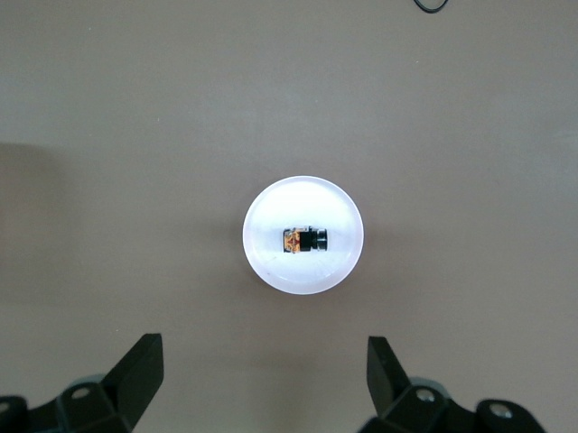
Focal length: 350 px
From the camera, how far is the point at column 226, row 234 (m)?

The camera is separated from the point at column 226, row 234 by 0.55 m.

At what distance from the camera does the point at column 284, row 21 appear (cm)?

The estimated depth of the point at column 284, row 21 from the camera is 51 cm.

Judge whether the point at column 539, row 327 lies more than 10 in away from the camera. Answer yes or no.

Yes

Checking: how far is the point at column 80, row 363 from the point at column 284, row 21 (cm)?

The 3D distance between the point at column 80, row 363 and the point at column 284, row 21 comes to 64 cm.

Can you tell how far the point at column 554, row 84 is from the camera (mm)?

The point at column 554, row 84 sits 518 mm from the camera.

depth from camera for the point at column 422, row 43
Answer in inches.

The camera is separated from the point at column 422, row 43 by 20 in.

